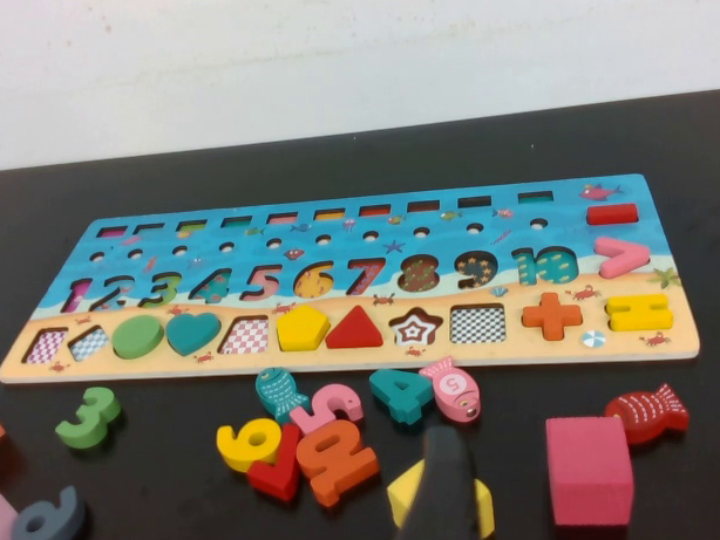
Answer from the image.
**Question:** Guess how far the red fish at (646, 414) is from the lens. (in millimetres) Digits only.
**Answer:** 319

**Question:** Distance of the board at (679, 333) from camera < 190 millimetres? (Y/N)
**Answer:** N.

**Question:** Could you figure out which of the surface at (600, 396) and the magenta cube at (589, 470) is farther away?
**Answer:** surface at (600, 396)

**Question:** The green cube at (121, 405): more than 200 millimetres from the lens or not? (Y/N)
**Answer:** Not in frame.

